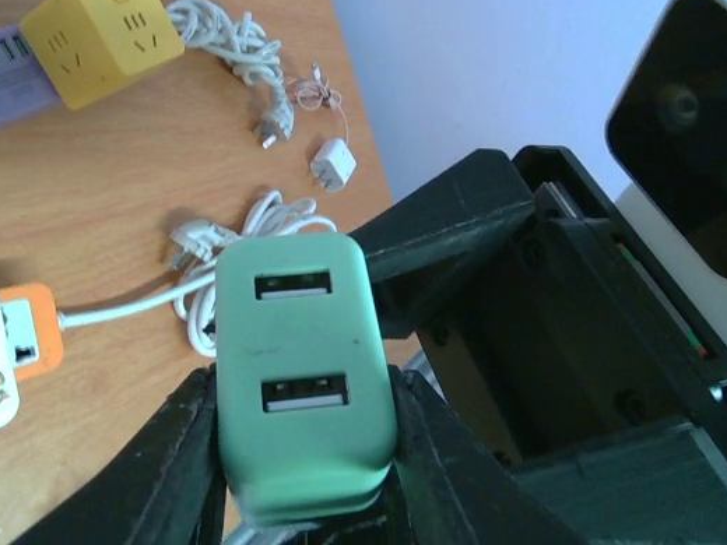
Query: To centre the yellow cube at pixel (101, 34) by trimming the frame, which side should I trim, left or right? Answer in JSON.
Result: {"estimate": "right"}
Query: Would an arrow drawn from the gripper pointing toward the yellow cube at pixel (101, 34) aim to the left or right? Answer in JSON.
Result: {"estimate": "left"}
